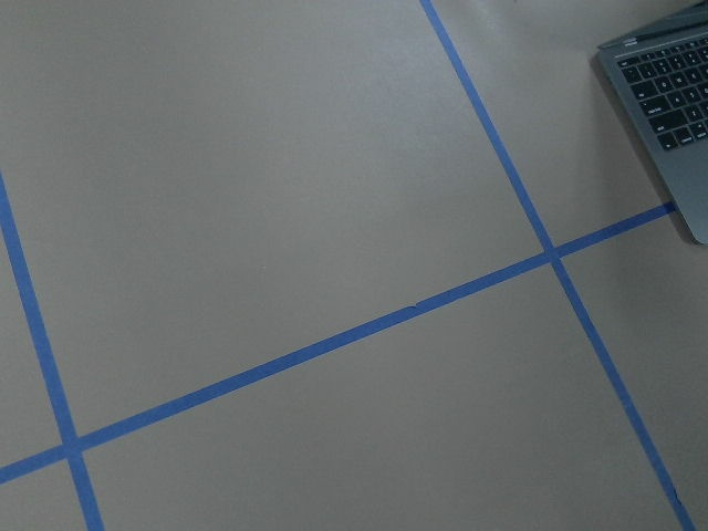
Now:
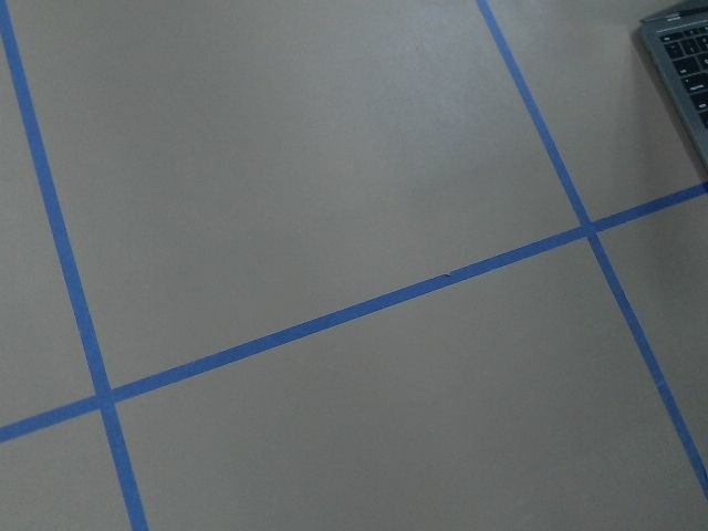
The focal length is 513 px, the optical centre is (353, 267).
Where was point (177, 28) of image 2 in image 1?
[130, 176]
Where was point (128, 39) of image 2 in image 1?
[91, 199]
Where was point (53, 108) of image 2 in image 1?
[44, 281]
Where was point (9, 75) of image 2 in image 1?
out of view
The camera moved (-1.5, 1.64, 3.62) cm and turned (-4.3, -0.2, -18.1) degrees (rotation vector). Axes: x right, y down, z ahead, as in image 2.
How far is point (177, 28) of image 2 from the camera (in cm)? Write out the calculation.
Same point in image 1: (130, 176)
Lens distortion: small
Without the rotation = (130, 176) rotated by (4.3, 0.2, 18.1) degrees = (174, 70)
Parallax in y = 70 - 28 = 42 px
Pixels from centre = 70 - 267 = -197 px
Depth = (focal length · move down - pixels from centre · move ahead) / parallax = (513 · 1.64 - (-197) · 3.62) / 42 = (841.32 - (-713.14)) / 42 = 1554.46 / 42 = 37.0 cm
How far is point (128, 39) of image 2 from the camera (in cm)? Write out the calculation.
Same point in image 1: (91, 199)
Lens distortion: small
Without the rotation = (91, 199) rotated by (4.3, 0.2, 18.1) degrees = (129, 81)
Parallax in y = 81 - 39 = 42 px
Pixels from centre = 81 - 267 = -186 px
Depth = (focal length · move down - pixels from centre · move ahead) / parallax = (513 · 1.64 - (-186) · 3.62) / 42 = (841.32 - (-673.32)) / 42 = 1514.64 / 42 = 36.1 cm
